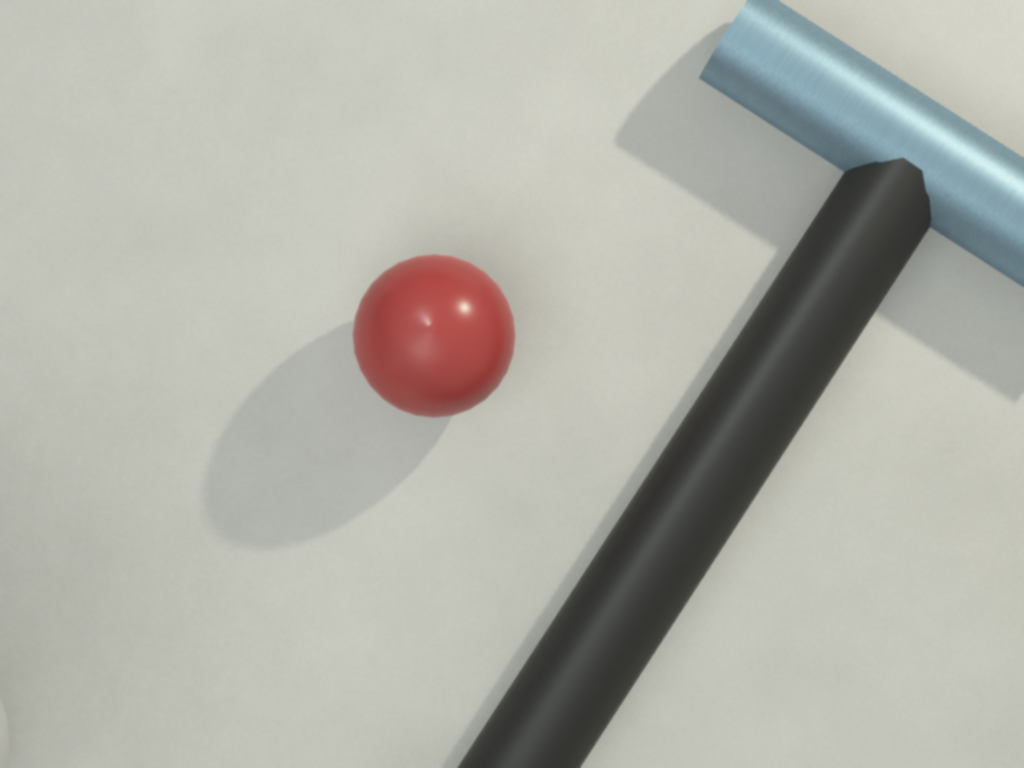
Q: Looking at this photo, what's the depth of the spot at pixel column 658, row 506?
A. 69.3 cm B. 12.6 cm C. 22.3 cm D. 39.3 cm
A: A
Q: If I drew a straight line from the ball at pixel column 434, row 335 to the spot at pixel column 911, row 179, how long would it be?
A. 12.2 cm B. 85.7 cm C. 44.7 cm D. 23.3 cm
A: A
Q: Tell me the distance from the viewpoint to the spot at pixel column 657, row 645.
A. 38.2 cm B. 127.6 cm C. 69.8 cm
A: C
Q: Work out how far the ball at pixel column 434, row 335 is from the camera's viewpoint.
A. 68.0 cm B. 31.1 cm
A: A
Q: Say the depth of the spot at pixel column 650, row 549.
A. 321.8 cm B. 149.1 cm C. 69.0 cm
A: C
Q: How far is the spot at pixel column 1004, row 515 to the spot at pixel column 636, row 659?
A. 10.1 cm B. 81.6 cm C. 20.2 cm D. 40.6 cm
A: A
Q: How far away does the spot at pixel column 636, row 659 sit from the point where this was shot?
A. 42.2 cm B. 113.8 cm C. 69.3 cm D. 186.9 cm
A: C
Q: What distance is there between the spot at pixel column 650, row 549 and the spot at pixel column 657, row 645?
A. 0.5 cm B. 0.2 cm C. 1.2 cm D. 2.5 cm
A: D
